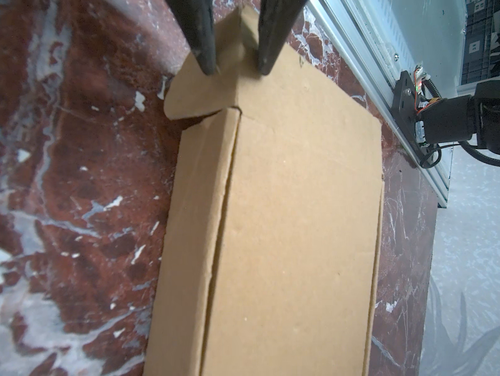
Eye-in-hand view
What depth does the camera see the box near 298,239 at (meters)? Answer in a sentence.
From the lens, the box near 298,239 is about 0.110 m away.
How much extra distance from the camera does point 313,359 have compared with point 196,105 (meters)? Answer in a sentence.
Depth-wise, point 313,359 exceeds point 196,105 by 0.026 m.
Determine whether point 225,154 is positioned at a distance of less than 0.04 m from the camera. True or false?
False.
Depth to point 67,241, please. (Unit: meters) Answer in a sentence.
In this image, the depth of point 67,241 is roughly 0.090 m.
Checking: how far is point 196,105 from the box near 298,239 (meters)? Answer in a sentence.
The actual distance between point 196,105 and the box near 298,239 is close to 0.079 m.
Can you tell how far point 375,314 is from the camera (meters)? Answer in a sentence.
The camera is separated from point 375,314 by 0.306 m.
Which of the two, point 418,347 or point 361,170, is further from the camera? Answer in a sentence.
Of point 418,347 and point 361,170, the more distant from the viewpoint is point 418,347.
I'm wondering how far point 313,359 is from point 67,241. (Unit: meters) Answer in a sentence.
The segment joining point 67,241 and point 313,359 has a length of 0.139 m.
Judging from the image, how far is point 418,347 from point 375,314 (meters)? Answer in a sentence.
A string stretched from point 418,347 to point 375,314 would measure 0.255 m.
